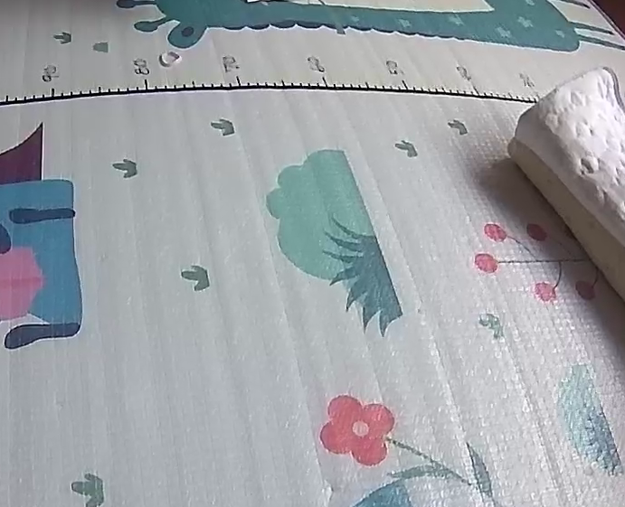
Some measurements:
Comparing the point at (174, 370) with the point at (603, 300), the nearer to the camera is the point at (174, 370).
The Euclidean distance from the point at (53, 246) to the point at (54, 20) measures 14 in.
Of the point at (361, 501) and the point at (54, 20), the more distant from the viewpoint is the point at (54, 20).
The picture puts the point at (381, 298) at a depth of 22 in.
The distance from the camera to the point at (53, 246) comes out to 21 in.
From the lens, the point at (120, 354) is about 19 in away.
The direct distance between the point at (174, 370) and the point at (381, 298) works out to 7 in.
